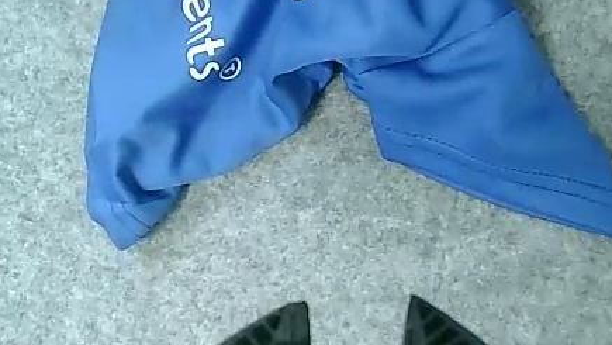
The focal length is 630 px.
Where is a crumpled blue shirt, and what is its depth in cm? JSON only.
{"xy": [362, 11], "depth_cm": 23.4}
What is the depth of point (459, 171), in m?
0.269
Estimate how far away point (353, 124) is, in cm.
29.3
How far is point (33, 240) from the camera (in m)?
0.340
